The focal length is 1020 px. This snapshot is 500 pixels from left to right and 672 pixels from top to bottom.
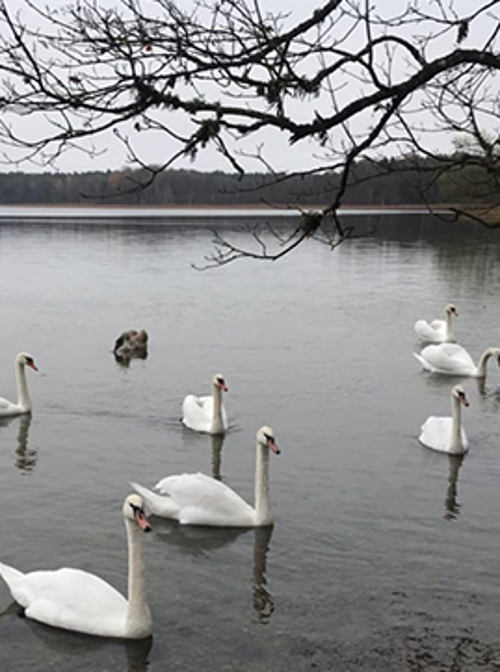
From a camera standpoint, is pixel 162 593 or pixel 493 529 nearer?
pixel 162 593

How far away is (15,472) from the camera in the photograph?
11795mm

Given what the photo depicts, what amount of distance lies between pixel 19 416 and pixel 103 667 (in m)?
8.07

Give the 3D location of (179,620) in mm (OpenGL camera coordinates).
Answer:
(-546, -2209, -7807)

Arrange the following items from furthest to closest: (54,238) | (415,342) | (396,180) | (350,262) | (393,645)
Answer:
(54,238) → (350,262) → (415,342) → (393,645) → (396,180)

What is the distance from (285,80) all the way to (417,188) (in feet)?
2.81

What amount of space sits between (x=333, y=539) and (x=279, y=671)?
2744mm

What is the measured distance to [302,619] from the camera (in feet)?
25.6

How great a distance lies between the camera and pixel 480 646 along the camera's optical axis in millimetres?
7378

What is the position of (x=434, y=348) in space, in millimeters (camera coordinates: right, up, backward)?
(3201, -218, -18172)

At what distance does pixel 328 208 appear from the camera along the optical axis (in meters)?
4.76

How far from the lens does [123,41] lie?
13.0 feet

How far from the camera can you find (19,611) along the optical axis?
7.79 metres

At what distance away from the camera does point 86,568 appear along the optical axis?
8.79 meters

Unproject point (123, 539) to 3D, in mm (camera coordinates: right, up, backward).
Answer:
(-1202, -1938, -9590)

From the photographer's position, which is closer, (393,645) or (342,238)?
(342,238)

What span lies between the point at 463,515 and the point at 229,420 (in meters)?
4.68

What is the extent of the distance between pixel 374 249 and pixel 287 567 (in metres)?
44.7

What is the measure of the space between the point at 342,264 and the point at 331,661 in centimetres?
3693

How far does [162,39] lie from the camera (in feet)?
13.1

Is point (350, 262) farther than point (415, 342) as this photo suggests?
Yes

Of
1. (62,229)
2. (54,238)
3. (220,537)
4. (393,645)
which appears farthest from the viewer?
(62,229)

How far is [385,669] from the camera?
276 inches
